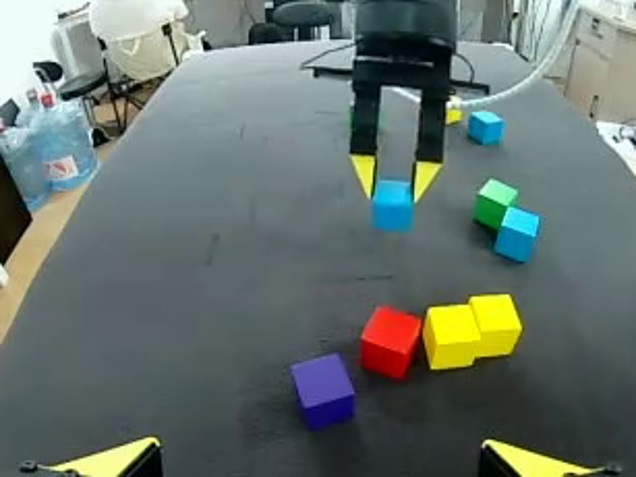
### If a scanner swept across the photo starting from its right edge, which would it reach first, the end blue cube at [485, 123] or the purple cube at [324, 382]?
The end blue cube.

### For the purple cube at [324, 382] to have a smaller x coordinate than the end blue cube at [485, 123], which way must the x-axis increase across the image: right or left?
Right.

